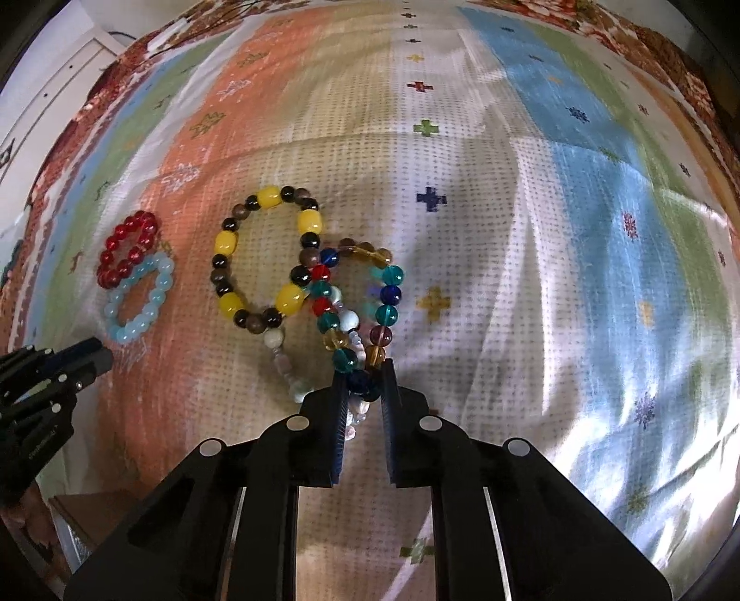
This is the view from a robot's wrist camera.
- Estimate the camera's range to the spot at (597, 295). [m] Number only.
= 0.116
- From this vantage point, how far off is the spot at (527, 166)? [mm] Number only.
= 139
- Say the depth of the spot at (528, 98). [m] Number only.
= 0.161
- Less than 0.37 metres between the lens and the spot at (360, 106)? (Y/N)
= Y
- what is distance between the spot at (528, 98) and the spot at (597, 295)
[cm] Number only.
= 17.1
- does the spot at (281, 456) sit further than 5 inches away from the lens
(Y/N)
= N
